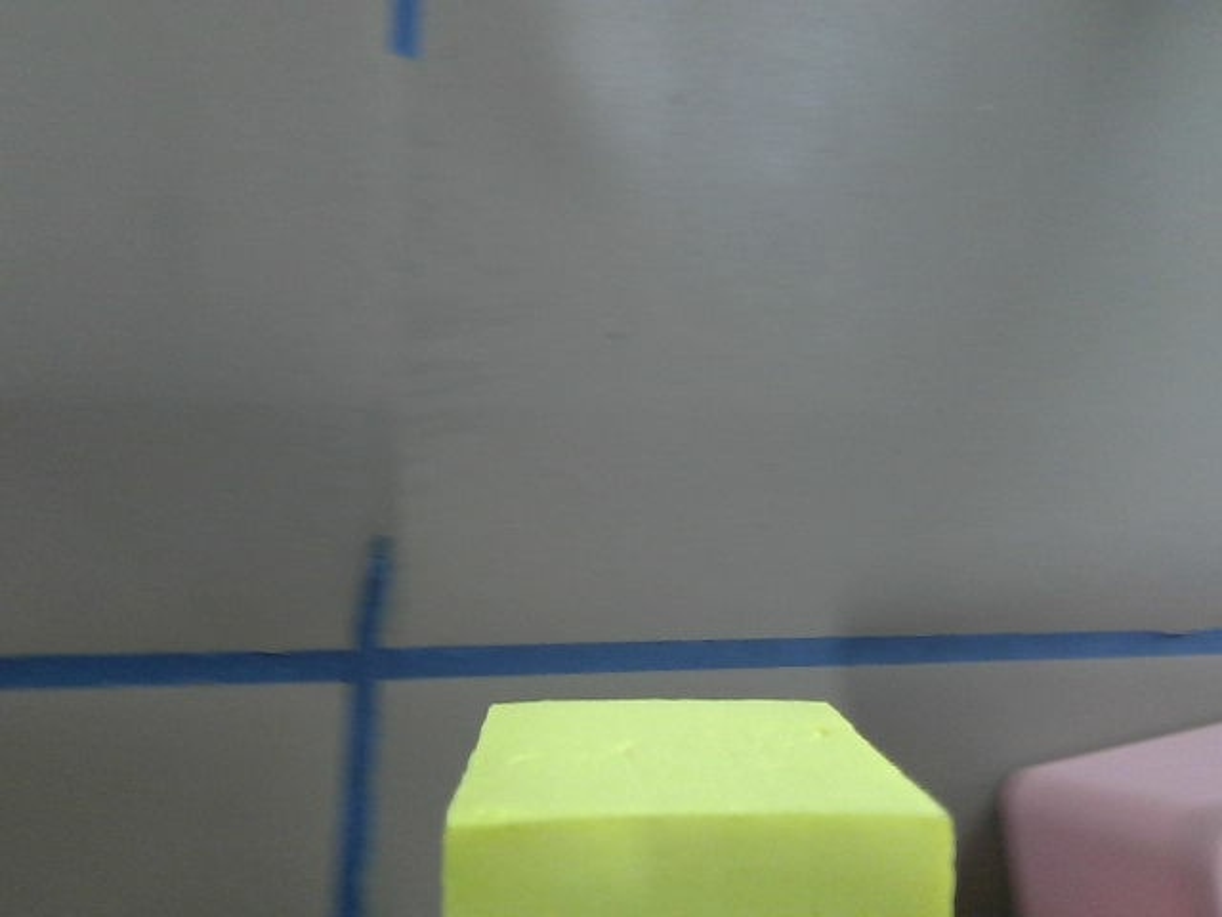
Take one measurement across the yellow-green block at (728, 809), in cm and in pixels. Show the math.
True span ~ 5.9 cm
Edge pixels: (449, 809), (942, 809)
Apparent span = 942 - 449 = 493 px
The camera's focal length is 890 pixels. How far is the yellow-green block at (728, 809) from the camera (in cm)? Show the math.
Depth = focal length * true span / apparent span = 890 * 5.9 / 493 = 10.7 cm
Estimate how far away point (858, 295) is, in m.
0.312
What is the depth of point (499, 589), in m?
0.271
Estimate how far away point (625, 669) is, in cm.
27.6
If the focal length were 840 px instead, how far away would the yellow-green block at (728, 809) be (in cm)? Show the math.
Depth = focal length * true span / apparent span = 840 * 5.9 / 493 = 10.1 cm
